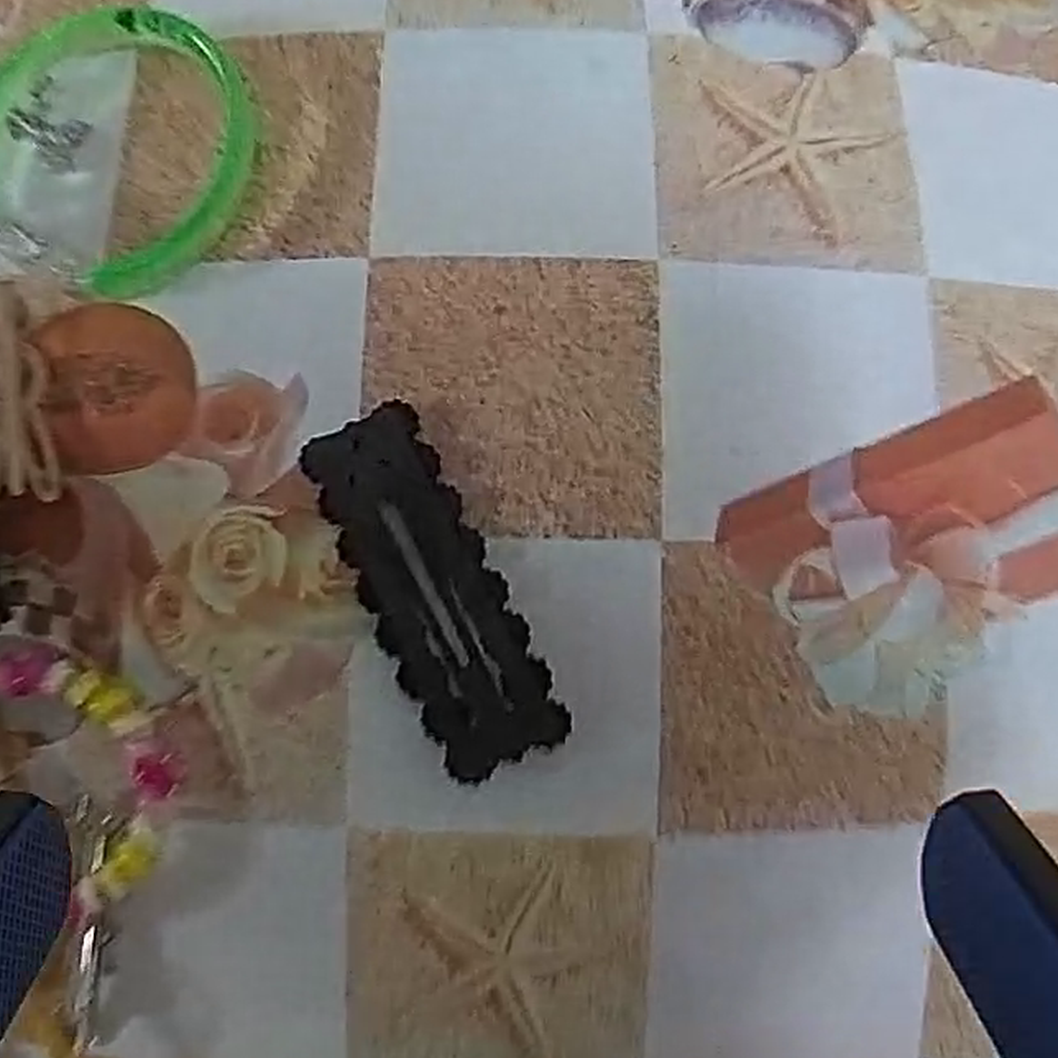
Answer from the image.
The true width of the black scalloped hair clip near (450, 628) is 27 mm.
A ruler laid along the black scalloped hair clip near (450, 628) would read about 78 mm.
